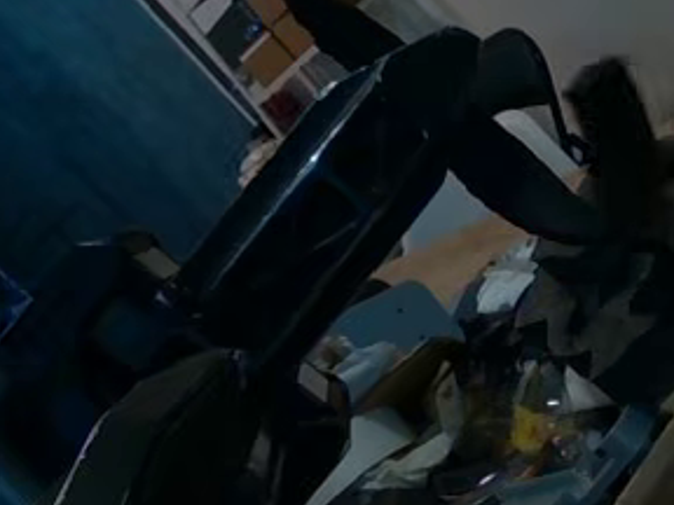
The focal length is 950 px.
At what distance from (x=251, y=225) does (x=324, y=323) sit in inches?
1.18

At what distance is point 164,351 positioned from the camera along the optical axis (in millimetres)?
225

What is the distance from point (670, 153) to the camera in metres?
0.341

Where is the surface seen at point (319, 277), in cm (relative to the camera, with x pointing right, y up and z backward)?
(-0.4, -0.6, -23.5)

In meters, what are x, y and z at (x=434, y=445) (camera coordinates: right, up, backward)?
(0.045, -0.089, -0.440)

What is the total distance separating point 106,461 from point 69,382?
0.499ft

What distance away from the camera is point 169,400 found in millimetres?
92

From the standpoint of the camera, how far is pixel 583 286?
1.127ft

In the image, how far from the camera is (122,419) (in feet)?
0.288

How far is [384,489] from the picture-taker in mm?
424

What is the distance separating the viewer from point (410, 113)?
239 millimetres

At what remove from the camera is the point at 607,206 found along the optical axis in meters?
0.332

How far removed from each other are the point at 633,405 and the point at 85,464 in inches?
10.62

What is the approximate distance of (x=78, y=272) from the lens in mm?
230

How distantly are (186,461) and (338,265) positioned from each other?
0.485 ft

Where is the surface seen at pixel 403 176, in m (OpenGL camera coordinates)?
(0.017, 0.019, -0.239)

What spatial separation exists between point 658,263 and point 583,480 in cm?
8.1

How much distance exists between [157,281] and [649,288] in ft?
0.591
